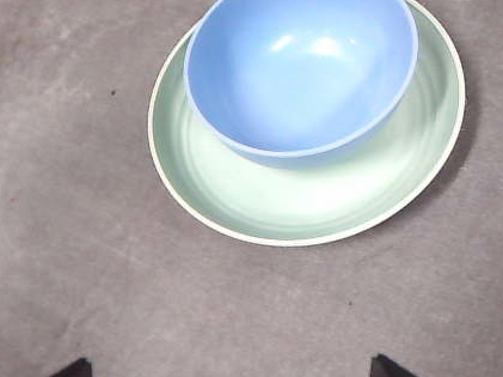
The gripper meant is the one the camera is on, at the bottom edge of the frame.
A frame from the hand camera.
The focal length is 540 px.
Q: Please report the up or down distance, in the wrist camera image, between the gripper's pointing line and the bowl at (299, 56).
[A] up 58 mm
[B] down 58 mm
A: [A]
Q: From the jaws, how far left or right is the plate at (317, 199)?
[A] left 55 mm
[B] right 55 mm
A: [B]
Q: I want to know how far the bowl at (299, 56) is from the camera.
[A] 978 mm
[B] 387 mm
[C] 615 mm
A: [B]
Q: By how much, and which way, is the bowl at (299, 56) off to the side of the gripper?
[A] right 49 mm
[B] left 49 mm
A: [A]
Q: How much more forward travel do the fingers need to be level with the plate at (317, 199)?
[A] 404 mm
[B] 225 mm
A: [B]
